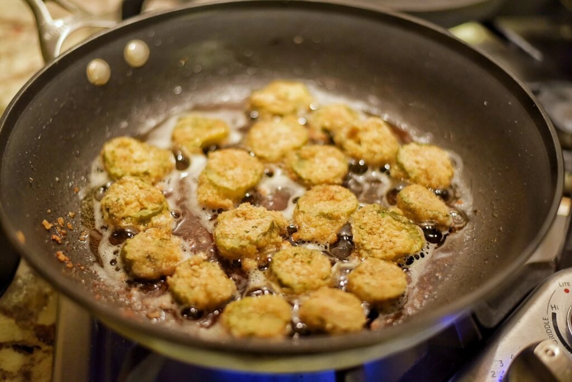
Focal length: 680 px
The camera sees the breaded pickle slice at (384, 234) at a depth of 37.5cm.
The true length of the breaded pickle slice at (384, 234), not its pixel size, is 4.2cm.
